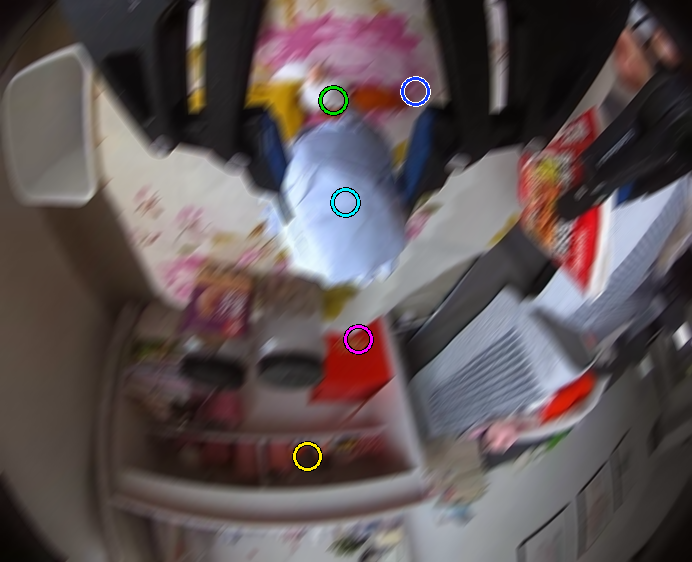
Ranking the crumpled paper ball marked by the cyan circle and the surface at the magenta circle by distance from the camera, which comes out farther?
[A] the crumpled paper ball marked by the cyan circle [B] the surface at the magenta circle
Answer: B
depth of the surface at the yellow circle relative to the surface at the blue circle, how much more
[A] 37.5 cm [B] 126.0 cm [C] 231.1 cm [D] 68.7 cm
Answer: D
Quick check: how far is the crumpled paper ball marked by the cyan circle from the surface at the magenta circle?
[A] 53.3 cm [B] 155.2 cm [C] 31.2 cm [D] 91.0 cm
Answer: D
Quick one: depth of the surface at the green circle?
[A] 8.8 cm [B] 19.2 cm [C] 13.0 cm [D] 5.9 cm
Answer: B
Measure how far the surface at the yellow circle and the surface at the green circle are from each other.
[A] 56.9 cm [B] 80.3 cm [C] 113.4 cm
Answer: C
